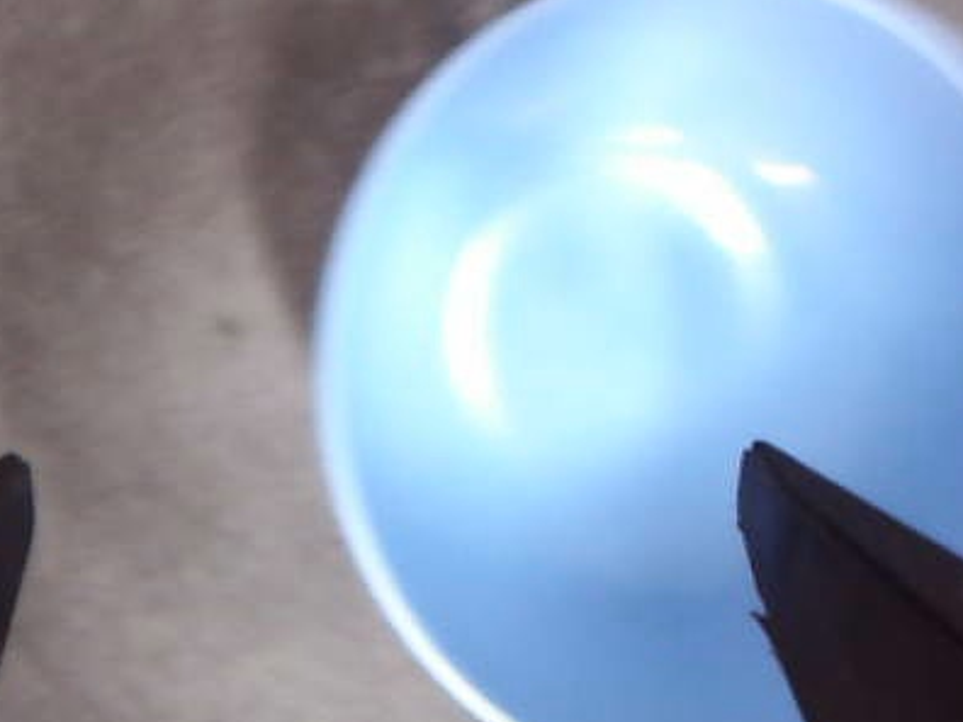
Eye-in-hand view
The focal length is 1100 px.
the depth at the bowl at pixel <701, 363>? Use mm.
229
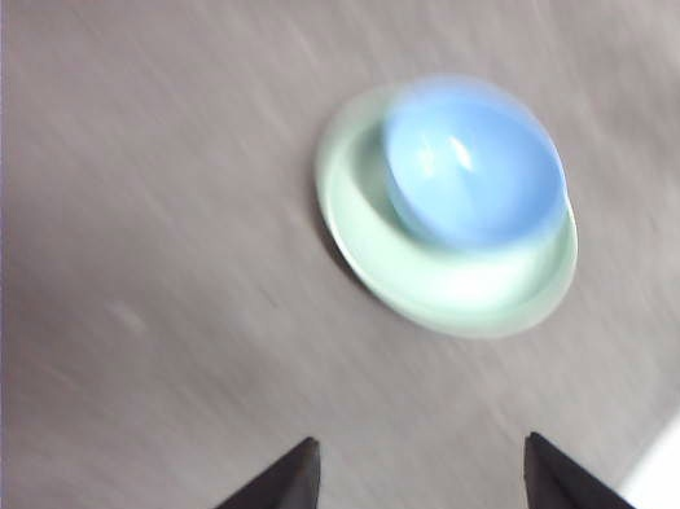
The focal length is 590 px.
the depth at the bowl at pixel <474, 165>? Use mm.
465
